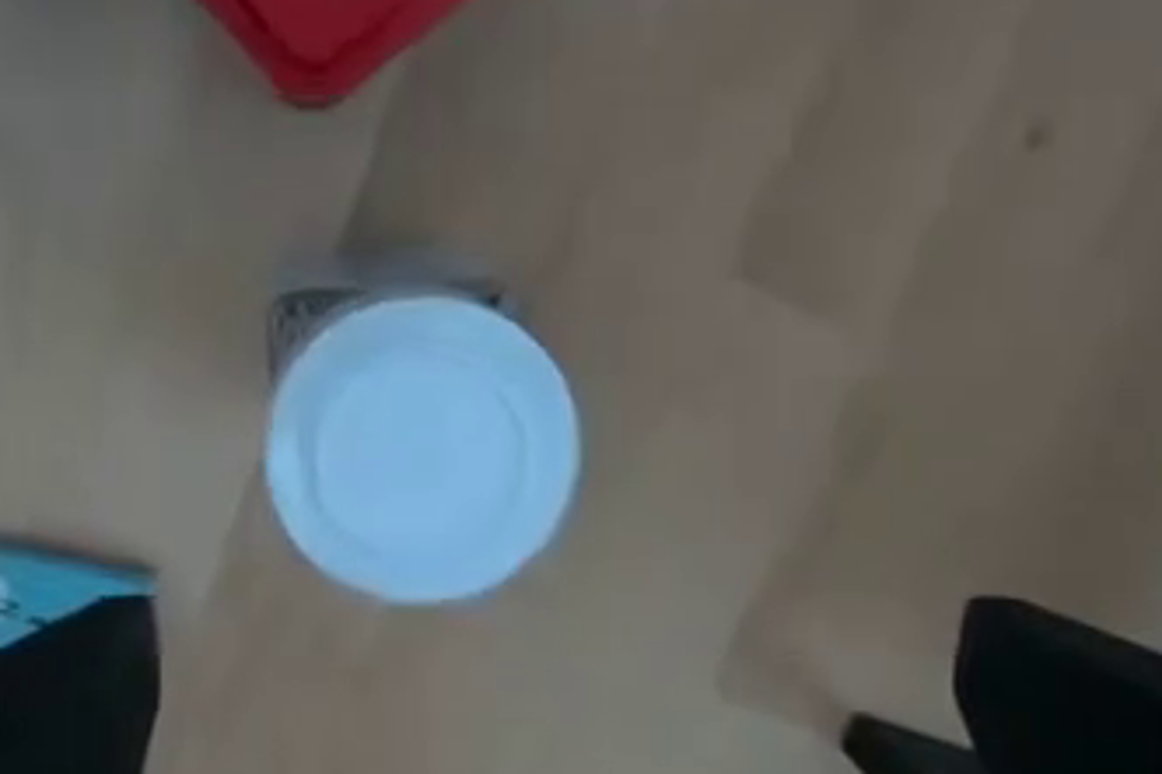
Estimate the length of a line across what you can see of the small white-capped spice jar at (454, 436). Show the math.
Real size ≈ 4.3 cm
Endpoints: (268, 426), (579, 443)
Size in pixels = √((579 - 268)² + (443 - 426)²) = 311 px
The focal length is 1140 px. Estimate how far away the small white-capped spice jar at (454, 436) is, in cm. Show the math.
Depth = focal length · real size / size in pixels = 1140 · 4.3 / 311 = 15.8 cm
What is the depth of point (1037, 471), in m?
0.29
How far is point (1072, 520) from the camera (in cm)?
29.7
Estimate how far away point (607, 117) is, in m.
0.25
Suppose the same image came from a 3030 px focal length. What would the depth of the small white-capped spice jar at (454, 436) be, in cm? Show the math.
Depth = focal length · real size / size in pixels = 3030 · 4.3 / 311 = 41.9 cm
